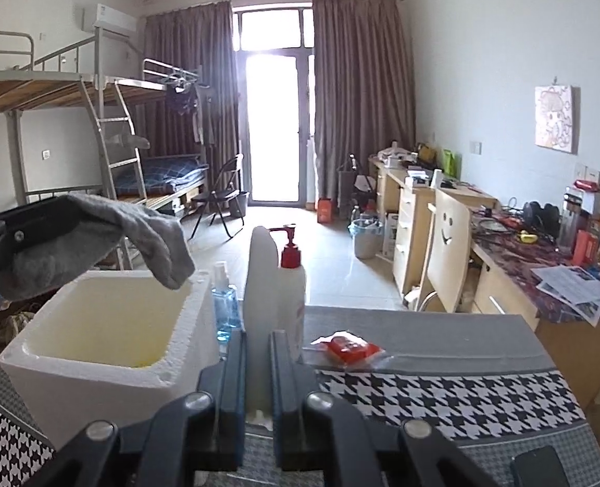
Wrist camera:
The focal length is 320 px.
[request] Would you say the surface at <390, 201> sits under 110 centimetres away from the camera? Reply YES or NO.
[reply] NO
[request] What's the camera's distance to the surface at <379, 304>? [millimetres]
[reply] 2017 millimetres
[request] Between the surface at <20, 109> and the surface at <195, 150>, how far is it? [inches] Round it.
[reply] 88 inches
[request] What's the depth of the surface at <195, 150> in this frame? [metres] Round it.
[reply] 3.68 metres
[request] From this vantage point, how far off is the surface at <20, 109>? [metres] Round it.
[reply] 1.65 metres
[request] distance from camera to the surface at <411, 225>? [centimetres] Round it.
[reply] 180 centimetres
